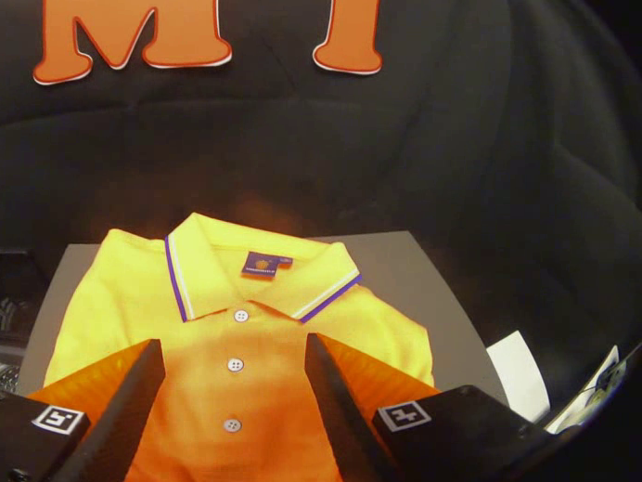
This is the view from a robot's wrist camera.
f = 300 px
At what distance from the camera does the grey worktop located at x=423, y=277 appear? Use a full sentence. From where the picture was taken, the grey worktop located at x=423, y=277 is about 320 mm away.
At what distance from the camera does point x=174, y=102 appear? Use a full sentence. From where the picture was taken, point x=174, y=102 is about 457 mm away.
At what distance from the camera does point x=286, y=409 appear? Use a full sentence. From where the picture was taken, point x=286, y=409 is about 170 mm away.
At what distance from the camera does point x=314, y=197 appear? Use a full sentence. From where the picture was taken, point x=314, y=197 is about 749 mm away.
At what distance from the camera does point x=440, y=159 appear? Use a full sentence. From where the picture was taken, point x=440, y=159 is about 817 mm away.
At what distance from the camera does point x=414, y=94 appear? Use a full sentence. From where the picture was taken, point x=414, y=94 is about 647 mm away.
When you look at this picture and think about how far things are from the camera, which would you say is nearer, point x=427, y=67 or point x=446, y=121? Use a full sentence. Checking point x=427, y=67 against point x=446, y=121, the one with less depth is point x=427, y=67.
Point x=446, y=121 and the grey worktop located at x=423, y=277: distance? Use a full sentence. The Euclidean distance from point x=446, y=121 to the grey worktop located at x=423, y=277 measures 632 mm.
